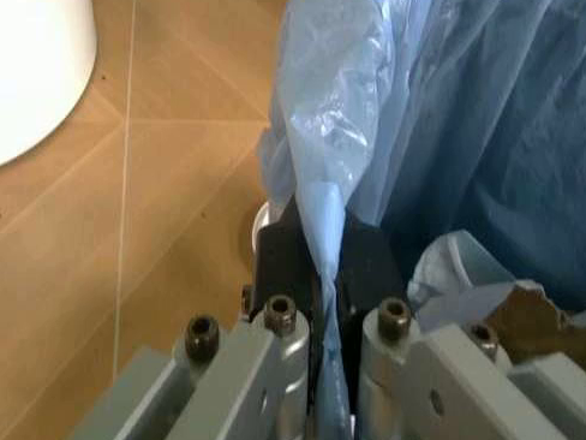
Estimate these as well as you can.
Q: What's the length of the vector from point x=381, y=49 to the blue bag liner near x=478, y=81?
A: 9.1 cm.
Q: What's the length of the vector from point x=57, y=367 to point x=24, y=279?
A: 8.3 cm.
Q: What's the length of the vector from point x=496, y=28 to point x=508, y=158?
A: 5.9 cm.
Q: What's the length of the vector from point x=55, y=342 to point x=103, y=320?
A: 4.6 cm.
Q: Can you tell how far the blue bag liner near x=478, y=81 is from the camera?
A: 17.7 cm.
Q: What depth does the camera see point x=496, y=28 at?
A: 16.1 cm.
